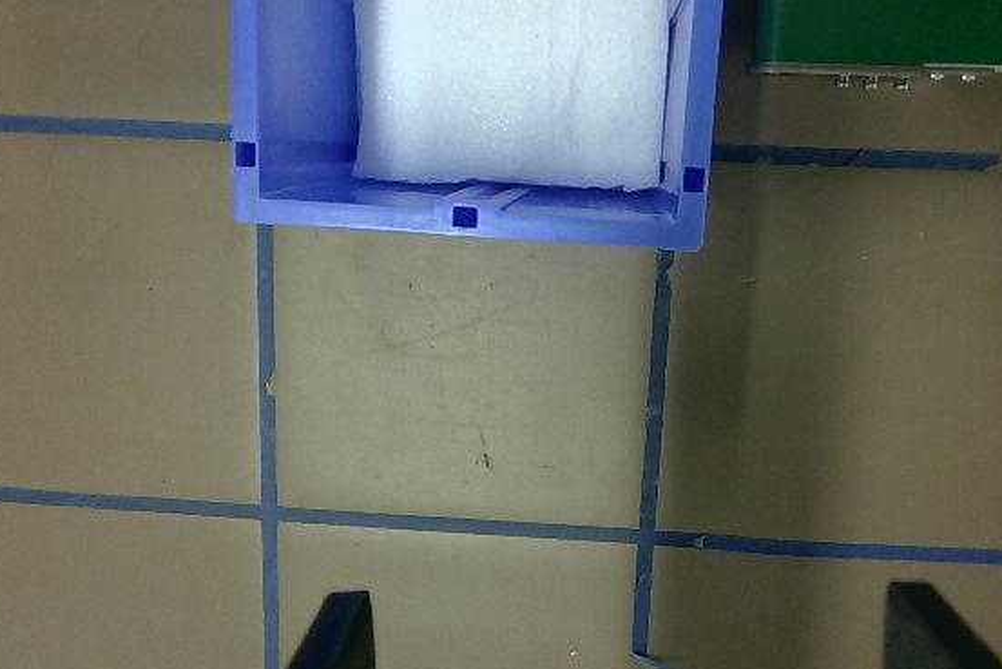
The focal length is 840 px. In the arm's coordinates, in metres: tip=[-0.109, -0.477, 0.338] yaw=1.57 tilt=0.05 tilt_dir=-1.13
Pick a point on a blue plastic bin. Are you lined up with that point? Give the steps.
Blue plastic bin: at (296, 118)
Where the gripper would land: (611, 325)
Offset right in the image ≈ -0.145 m
Offset up in the image ≈ 0.115 m
Image right, in the arm's axes = (cos(yaw), sin(yaw)) = (cos(1.57), sin(1.57)) = (0.001, 1.000)
Image up, in the arm's axes = (-sin(yaw), cos(yaw)) = (-1.000, 0.001)
Move = offset right × image right + offset up × image up = -0.145 × (0.001, 1.000) + 0.115 × (-1.000, 0.001) = (-0.115, -0.145) m
Goal = tip + move = (-0.109, -0.477) + (-0.115, -0.145) = (-0.224, -0.622) m
Length of the move = √((-0.115)² + (-0.145)²) = 0.185 m
Lined up (within 0.02 m)? 0.185 ≥ 0.02, so no
